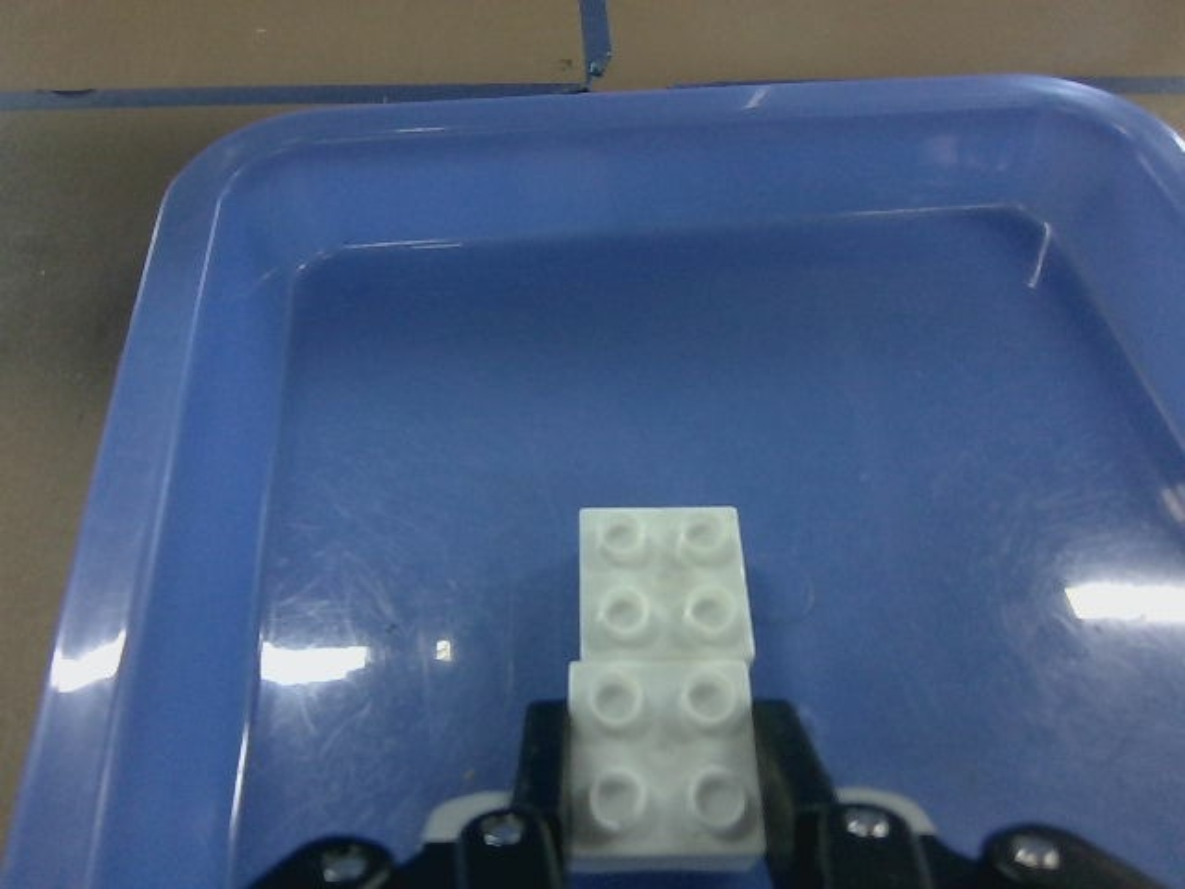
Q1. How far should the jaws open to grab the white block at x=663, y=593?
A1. 32 millimetres

